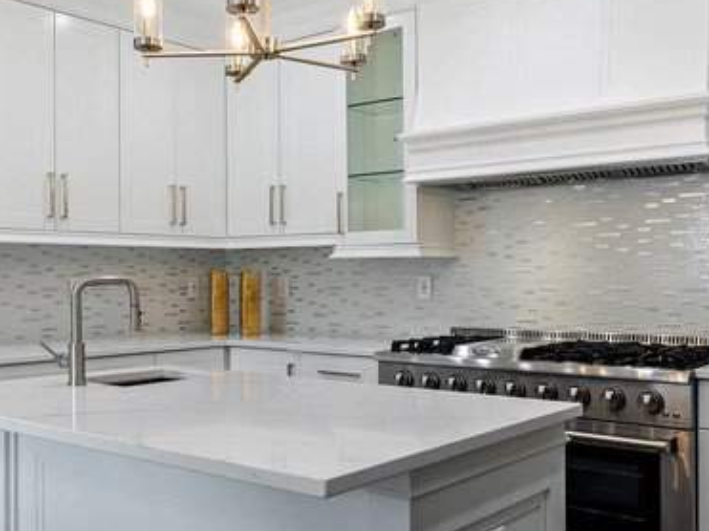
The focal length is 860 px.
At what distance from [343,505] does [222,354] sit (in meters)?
2.89

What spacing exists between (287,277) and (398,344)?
1.31 meters

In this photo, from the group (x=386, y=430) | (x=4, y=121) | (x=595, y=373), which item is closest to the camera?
(x=386, y=430)

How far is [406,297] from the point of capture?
4510mm

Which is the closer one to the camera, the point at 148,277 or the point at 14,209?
the point at 14,209

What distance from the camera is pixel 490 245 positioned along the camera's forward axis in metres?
4.21

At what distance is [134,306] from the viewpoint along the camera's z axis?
7.72ft

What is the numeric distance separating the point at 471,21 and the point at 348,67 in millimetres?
1749

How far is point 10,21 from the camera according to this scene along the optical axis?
12.7 feet

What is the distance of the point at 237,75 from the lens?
7.61 feet

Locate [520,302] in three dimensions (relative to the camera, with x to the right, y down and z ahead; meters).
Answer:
(0.76, 0.18, 4.10)

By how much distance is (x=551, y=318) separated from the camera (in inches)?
158

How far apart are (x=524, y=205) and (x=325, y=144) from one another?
3.44 feet

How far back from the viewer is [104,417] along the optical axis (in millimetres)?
1870

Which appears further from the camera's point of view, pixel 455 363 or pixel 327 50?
pixel 327 50

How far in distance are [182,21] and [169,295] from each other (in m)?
1.55

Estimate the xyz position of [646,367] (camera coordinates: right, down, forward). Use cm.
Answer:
(101, 36, 313)

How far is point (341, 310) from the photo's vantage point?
4772mm

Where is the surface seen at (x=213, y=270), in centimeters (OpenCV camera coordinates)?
(-89, 3, 533)

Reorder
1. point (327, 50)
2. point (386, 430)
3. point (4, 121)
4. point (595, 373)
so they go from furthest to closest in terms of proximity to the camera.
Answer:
point (327, 50), point (4, 121), point (595, 373), point (386, 430)

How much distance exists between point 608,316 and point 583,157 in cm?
75

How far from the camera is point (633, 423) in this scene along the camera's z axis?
10.3 ft
